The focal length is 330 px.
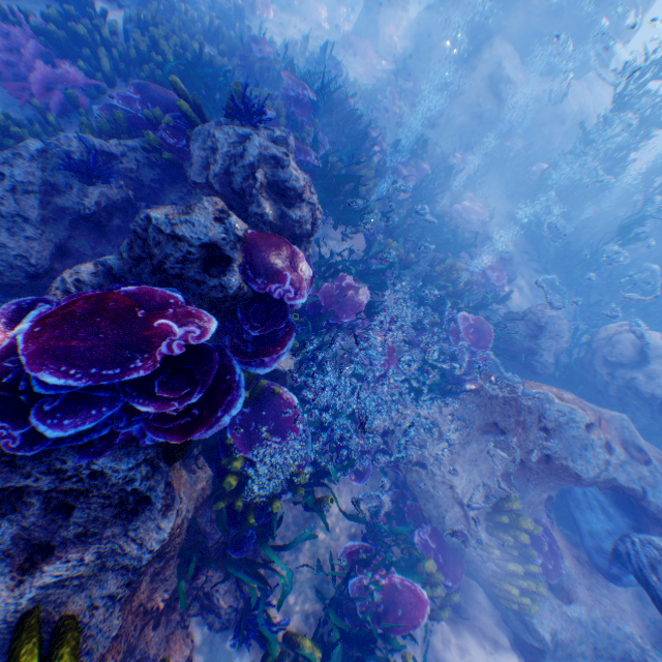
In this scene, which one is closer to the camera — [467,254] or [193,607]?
[193,607]

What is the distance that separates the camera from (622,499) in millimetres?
6160

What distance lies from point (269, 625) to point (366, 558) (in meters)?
1.58

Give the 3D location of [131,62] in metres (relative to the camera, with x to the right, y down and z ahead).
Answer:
(-4.05, -5.46, 6.73)

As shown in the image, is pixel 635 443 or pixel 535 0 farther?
pixel 535 0

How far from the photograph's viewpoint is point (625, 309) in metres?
10.8

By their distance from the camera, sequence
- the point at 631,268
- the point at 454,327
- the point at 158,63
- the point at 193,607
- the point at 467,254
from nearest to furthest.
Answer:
the point at 193,607
the point at 158,63
the point at 454,327
the point at 467,254
the point at 631,268

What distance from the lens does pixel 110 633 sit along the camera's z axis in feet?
7.30

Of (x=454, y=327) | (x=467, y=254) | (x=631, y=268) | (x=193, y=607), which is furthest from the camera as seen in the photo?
(x=631, y=268)

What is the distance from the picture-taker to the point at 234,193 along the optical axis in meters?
4.04

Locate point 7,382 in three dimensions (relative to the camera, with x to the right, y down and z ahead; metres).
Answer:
(-2.07, 0.33, 2.12)

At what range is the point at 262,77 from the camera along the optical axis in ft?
29.4

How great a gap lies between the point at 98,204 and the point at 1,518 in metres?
3.66

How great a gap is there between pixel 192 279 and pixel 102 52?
651 cm

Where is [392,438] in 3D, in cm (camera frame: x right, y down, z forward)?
(105, 183, 566)

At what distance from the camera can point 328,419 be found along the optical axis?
5.61m

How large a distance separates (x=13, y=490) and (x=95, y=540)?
1.93ft

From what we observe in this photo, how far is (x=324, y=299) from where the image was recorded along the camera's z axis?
235 inches

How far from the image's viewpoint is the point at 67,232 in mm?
4219

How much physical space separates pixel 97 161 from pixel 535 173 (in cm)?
1588

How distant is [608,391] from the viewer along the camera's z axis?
8.41 metres

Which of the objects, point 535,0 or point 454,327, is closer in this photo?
point 454,327

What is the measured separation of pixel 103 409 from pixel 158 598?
2.13 meters
